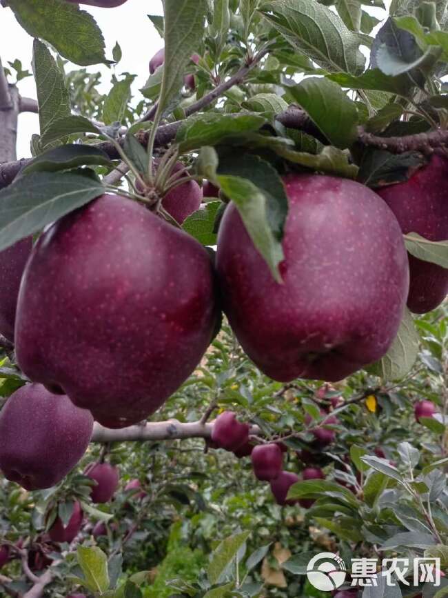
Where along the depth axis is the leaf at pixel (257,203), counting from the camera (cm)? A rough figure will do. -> 29 centimetres.
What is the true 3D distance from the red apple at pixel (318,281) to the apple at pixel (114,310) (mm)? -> 80 millimetres.
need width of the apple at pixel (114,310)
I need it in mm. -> 79 millimetres.
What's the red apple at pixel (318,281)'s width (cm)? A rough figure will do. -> 8 centimetres.
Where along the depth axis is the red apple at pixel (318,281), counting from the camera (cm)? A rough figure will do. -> 34 centimetres.
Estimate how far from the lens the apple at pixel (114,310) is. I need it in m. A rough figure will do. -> 0.33 metres.
